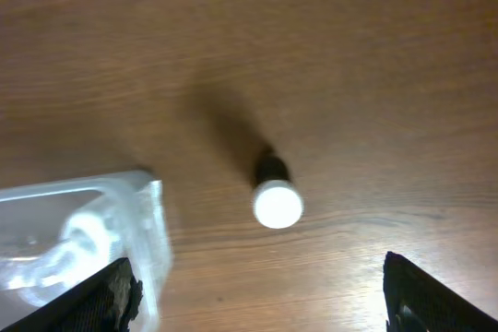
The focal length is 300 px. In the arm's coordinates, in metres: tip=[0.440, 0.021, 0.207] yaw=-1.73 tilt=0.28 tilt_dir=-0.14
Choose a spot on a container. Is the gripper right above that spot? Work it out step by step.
Container: at (42, 233)
Spot straight below the gripper: (248, 168)
Error right in the picture ~ -0.224 m
Error up in the picture ~ -0.073 m
Picture right, in the arm's axes = (cos(yaw), sin(yaw)) = (cos(-1.73), sin(-1.73)) = (-0.159, -0.987)
Picture up, in the arm's axes = (-sin(yaw), cos(yaw)) = (0.987, -0.159)
Move = error right * picture right + error up * picture up = -0.224 * (-0.159, -0.987) + (-0.073) * (0.987, -0.159) = (-0.036, 0.233) m
Target = tip + move = (0.440, 0.021) + (-0.036, 0.233) = (0.404, 0.254) m
Distance to move = sqrt((-0.036)**2 + 0.233**2) = 0.236 m
Lined up (within 0.02 m)? 0.236 >= 0.02, so no
